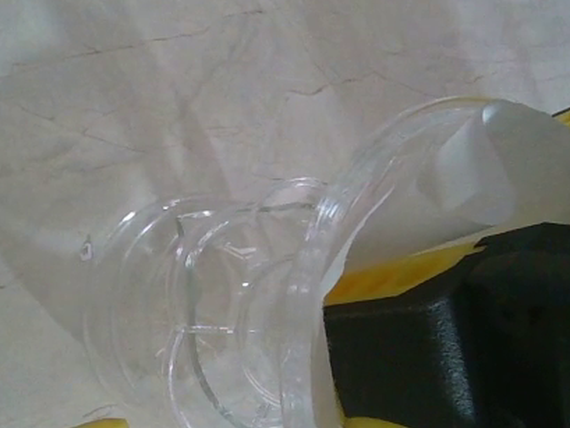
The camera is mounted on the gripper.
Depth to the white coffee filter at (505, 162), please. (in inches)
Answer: 6.1 in
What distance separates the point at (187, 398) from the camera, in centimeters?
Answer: 25.2 cm
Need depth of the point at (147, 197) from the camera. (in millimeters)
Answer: 253 mm
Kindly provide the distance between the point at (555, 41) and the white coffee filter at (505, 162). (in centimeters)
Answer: 35.5 cm
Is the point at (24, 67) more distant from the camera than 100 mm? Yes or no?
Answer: yes
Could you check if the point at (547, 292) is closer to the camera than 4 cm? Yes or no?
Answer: no
